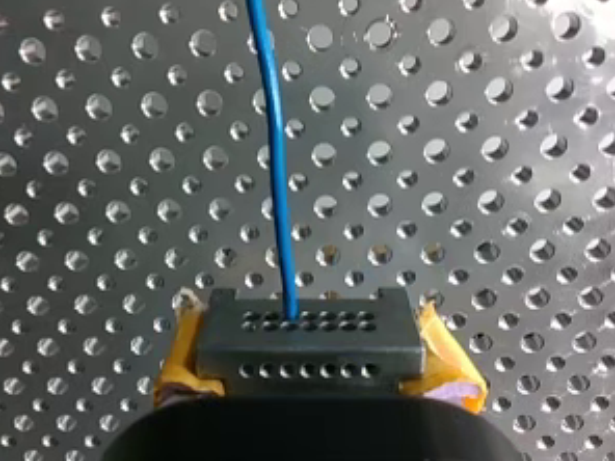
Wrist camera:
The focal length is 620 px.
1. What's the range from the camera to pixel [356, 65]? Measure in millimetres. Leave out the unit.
218
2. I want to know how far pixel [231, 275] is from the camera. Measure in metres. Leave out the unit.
0.248
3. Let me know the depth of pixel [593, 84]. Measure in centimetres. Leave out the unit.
21.4
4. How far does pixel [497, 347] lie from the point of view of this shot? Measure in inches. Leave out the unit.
10.0
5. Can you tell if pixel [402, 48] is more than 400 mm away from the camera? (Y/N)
N
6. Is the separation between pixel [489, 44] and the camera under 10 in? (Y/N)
Y
